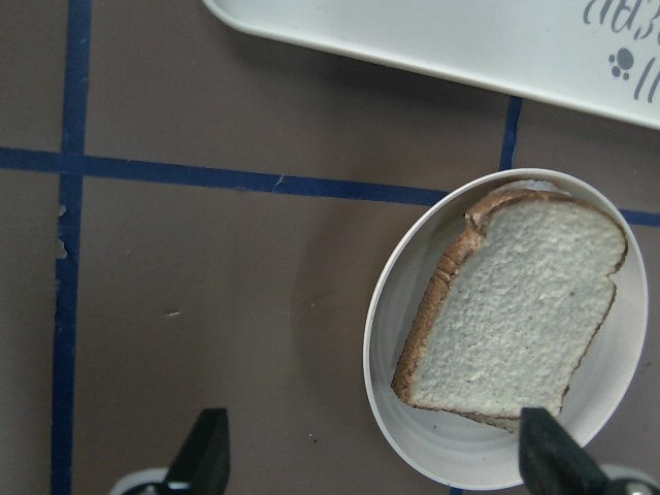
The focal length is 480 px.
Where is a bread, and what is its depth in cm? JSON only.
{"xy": [519, 298], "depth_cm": 26.4}
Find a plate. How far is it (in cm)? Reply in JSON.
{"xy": [461, 453], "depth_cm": 30.5}
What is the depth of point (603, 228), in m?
0.258
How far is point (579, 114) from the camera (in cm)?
30.6
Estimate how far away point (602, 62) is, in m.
0.302
